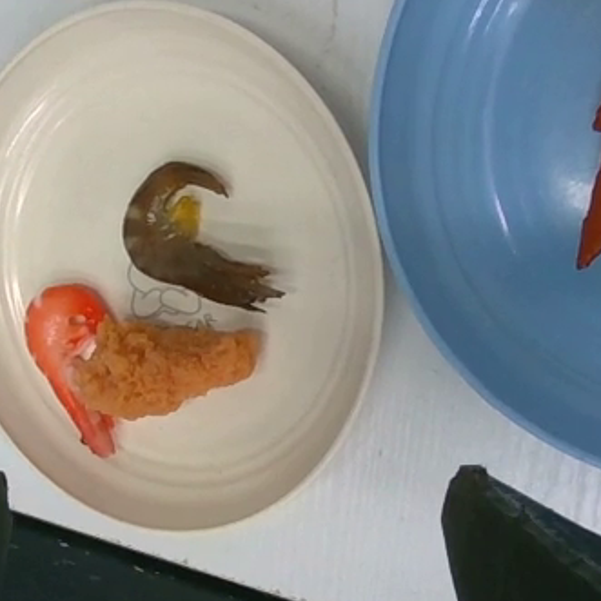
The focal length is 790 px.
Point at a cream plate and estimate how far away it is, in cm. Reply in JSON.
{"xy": [8, 182], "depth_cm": 33.0}
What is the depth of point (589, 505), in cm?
26.0
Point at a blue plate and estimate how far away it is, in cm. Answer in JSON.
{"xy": [589, 364], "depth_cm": 24.1}
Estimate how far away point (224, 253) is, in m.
0.297
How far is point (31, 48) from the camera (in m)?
0.293
